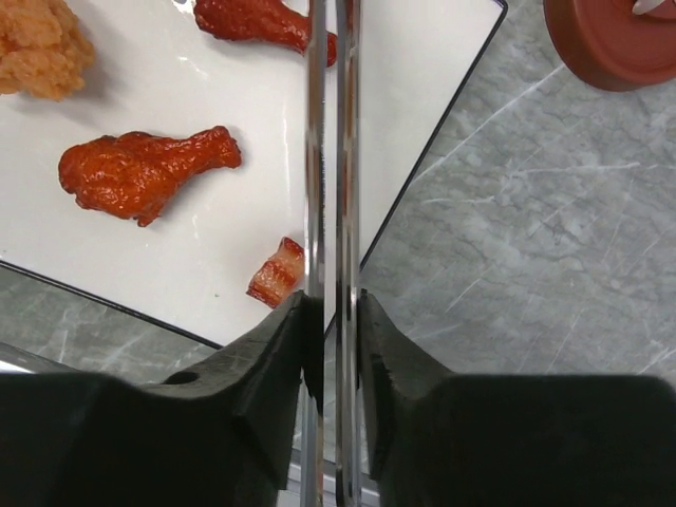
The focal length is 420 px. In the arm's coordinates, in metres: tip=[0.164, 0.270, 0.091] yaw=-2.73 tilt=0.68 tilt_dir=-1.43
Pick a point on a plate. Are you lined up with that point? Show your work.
Plate: at (163, 78)
Going straight down, the gripper lands at: (313, 265)
Offset right in the picture ≈ -0.064 m
Offset up in the picture ≈ 0.086 m
Picture right, in the arm's axes = (cos(yaw), sin(yaw)) = (cos(-2.73), sin(-2.73)) = (-0.916, -0.400)
Picture up, in the arm's axes = (-sin(yaw), cos(yaw)) = (0.400, -0.916)
Move = offset right * picture right + offset up * picture up = -0.064 * (-0.916, -0.400) + 0.086 * (0.400, -0.916) = (0.093, -0.053) m
Goal = tip + move = (0.164, 0.270) + (0.093, -0.053) = (0.257, 0.217) m
Distance to move = sqrt(0.093^2 + (-0.053)^2) = 0.107 m
Lined up (within 0.02 m)? 0.107 >= 0.02, so no
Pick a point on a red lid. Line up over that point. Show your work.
Red lid: at (618, 50)
Going straight down, the gripper lands at: (313, 265)
Offset right in the picture ≈ 0.174 m
Offset up in the picture ≈ 0.108 m
Picture right, in the arm's axes = (cos(yaw), sin(yaw)) = (cos(-2.73), sin(-2.73)) = (-0.916, -0.400)
Picture up, in the arm's axes = (-sin(yaw), cos(yaw)) = (0.400, -0.916)
Move = offset right * picture right + offset up * picture up = 0.174 * (-0.916, -0.400) + 0.108 * (0.400, -0.916) = (-0.116, -0.169) m
Goal = tip + move = (0.164, 0.270) + (-0.116, -0.169) = (0.048, 0.101) m
Distance to move = sqrt((-0.116)^2 + (-0.169)^2) = 0.205 m
Lined up before moving (within 0.02 m)? 0.205 >= 0.02, so no
